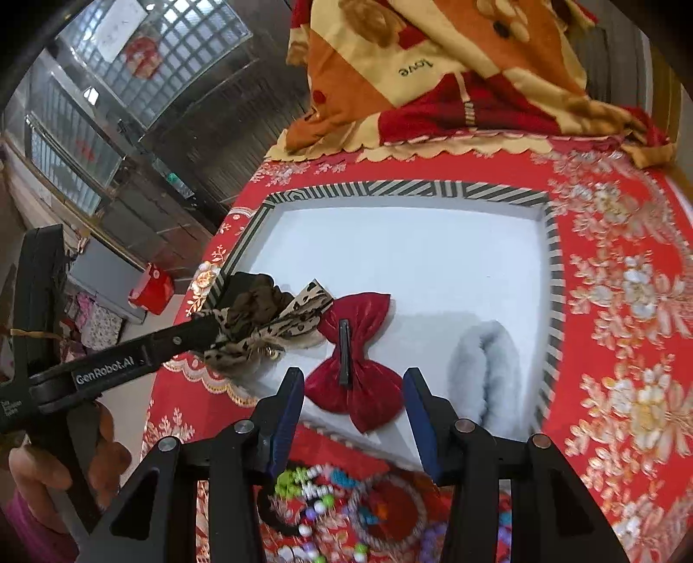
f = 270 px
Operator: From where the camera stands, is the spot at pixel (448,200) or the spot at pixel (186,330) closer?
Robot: The spot at pixel (186,330)
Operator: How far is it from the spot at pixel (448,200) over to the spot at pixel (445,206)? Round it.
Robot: About 0.01 meters
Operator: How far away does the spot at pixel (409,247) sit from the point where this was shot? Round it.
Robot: About 0.24 meters
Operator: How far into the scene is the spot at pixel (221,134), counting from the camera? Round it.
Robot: About 0.69 meters
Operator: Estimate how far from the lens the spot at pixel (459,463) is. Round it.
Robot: About 0.06 meters
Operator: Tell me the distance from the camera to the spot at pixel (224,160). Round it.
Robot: About 0.80 meters
